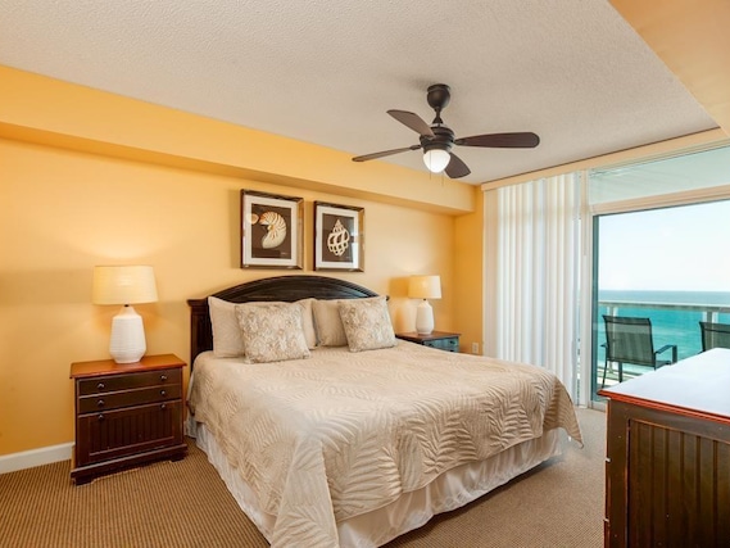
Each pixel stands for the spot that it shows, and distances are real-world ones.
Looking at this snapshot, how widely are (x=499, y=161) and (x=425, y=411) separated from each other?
2.98 m

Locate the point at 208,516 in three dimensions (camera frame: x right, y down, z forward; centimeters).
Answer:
(-86, 134, 217)

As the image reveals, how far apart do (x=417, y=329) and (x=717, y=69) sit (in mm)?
3471

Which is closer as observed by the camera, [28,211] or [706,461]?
[706,461]

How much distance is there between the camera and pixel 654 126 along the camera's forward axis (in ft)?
10.2

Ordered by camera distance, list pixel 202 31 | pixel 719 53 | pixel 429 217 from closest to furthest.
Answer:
pixel 719 53 < pixel 202 31 < pixel 429 217

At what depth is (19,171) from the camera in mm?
2760

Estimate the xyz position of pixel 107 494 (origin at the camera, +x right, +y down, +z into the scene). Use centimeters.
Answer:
(-155, 133, 240)

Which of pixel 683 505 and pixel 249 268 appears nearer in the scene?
pixel 683 505

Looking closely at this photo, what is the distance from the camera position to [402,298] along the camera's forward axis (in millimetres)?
4800

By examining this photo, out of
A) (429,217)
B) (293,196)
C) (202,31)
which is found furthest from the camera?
(429,217)

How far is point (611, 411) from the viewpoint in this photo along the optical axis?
1.33 meters

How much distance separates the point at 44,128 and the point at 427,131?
2.46m

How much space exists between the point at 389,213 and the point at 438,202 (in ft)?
2.01

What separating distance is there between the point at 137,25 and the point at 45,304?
2.02 meters

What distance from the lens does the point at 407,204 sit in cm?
467

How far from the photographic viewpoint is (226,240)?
359 cm

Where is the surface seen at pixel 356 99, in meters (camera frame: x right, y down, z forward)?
(-0.06, -1.25, 2.79)

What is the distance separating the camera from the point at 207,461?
2829mm

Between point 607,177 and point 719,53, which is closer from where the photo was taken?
point 719,53

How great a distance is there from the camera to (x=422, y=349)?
3541 mm

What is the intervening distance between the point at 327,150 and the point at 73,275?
7.65 ft

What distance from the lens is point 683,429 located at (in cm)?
116
